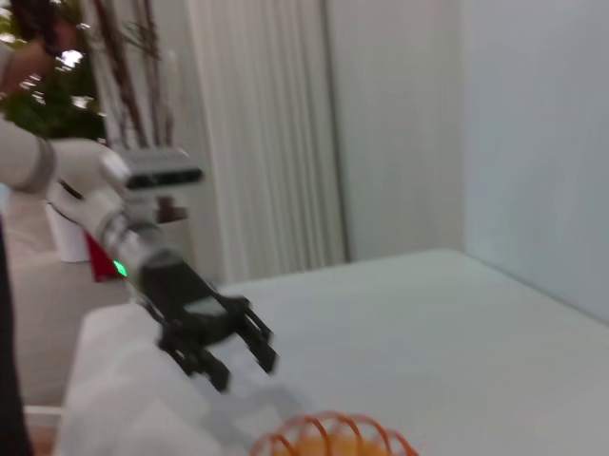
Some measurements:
Range to point x=327, y=221 in cm?
Answer:
Around 175 centimetres.
What depth does the camera see point x=481, y=307 at in cm?
Answer:
Around 72 centimetres.
What's the depth to point x=42, y=105 in cm?
Answer:
Around 324 centimetres.
Can you tell me whether point x=373, y=90 or point x=344, y=387 is closer to the camera?
Answer:
Point x=344, y=387.
